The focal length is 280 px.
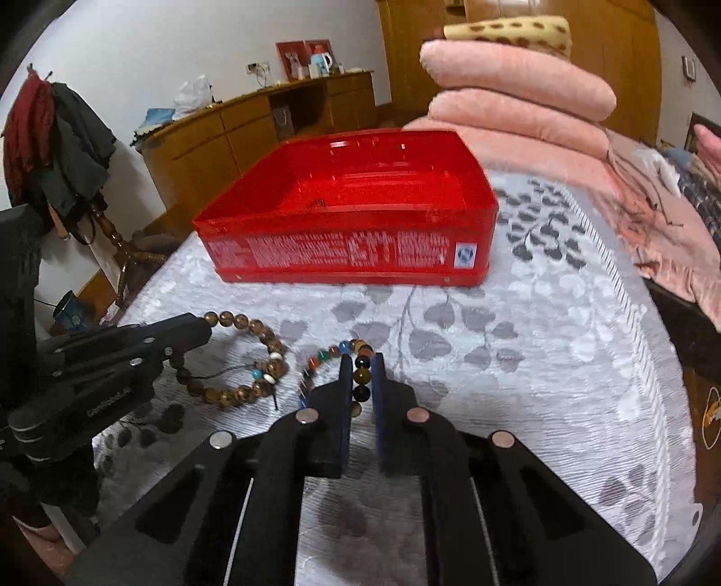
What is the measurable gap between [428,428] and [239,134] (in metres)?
1.782

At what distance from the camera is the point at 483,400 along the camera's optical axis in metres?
0.140

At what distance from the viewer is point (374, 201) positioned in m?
0.316

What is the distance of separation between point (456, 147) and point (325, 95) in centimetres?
207.4

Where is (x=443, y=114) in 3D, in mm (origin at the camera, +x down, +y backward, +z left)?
(-593, -740, -266)

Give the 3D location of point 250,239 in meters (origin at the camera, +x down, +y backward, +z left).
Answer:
(-0.044, -0.200, 0.087)

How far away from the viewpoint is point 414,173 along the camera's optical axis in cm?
35.5

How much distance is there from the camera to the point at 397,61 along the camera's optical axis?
107.08 inches

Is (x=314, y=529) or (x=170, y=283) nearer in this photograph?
(x=314, y=529)

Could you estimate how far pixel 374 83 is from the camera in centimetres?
280.8

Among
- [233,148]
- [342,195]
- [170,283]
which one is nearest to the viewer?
[170,283]

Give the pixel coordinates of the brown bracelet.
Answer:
[244,356]

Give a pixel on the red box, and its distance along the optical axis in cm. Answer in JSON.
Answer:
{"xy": [352, 226], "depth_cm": 17.9}

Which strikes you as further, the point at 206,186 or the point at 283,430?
the point at 206,186

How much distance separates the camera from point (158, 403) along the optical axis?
158mm

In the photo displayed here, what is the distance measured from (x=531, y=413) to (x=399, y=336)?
99 mm

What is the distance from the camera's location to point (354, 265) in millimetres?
205

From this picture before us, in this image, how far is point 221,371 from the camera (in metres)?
0.176

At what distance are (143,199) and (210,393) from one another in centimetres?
189.4
